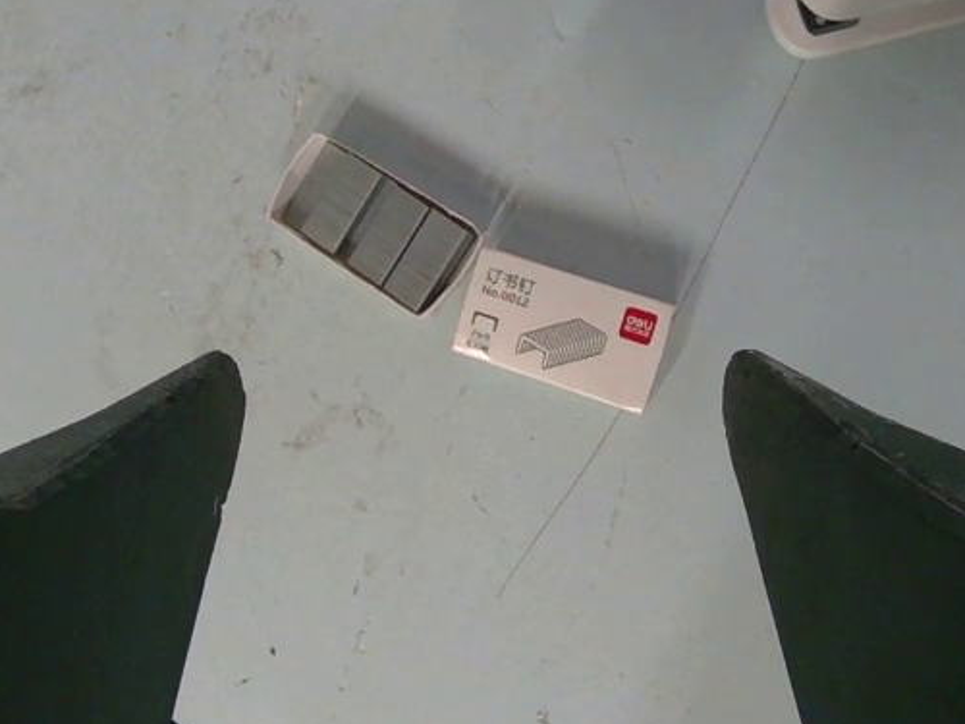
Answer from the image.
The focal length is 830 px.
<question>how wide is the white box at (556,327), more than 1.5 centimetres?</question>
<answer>yes</answer>
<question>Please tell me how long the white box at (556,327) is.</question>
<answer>5.3 centimetres</answer>
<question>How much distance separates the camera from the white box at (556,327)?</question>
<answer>22.0 centimetres</answer>
